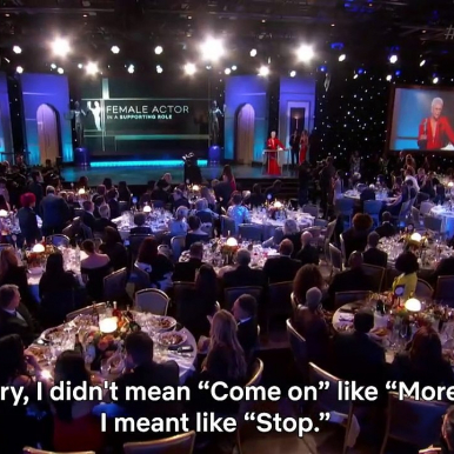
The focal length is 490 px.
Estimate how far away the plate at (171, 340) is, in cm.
443.0
